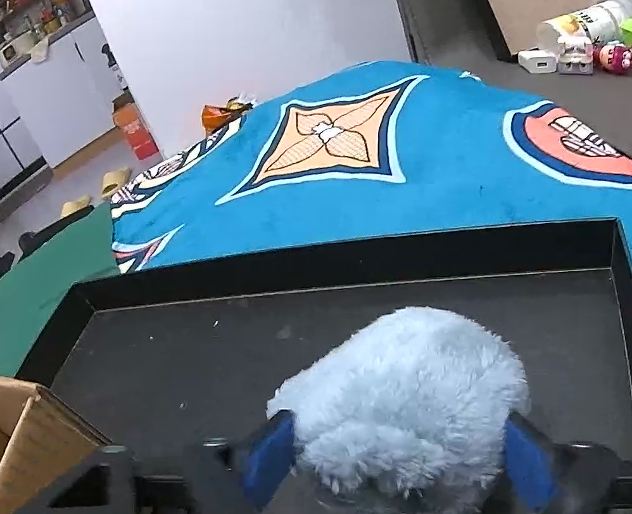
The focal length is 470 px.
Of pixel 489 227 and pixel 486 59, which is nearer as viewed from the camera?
pixel 489 227

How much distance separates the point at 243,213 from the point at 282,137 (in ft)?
0.384

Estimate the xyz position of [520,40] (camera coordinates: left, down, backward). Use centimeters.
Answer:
(-24.0, -27.8, -50.5)

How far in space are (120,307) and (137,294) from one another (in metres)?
0.029

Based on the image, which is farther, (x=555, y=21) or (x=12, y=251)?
(x=12, y=251)

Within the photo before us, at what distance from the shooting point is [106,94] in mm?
2203

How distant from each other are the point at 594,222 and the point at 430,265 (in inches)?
3.37

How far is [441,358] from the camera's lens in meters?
0.116

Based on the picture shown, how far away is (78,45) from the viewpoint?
6.607 feet

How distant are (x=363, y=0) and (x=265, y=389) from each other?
1402 millimetres

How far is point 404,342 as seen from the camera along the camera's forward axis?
0.402ft

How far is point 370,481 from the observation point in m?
0.110

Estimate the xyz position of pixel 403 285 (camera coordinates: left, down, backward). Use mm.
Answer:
(-46, 15, -244)

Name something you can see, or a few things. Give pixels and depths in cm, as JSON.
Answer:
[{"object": "fluffy blue plush", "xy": [404, 414], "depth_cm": 11.0}, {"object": "black tray", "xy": [627, 345], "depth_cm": 16.5}]

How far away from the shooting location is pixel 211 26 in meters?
1.227

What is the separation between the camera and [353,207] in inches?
13.01

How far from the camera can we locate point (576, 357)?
0.575 ft

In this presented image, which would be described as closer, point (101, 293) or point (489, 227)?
point (489, 227)
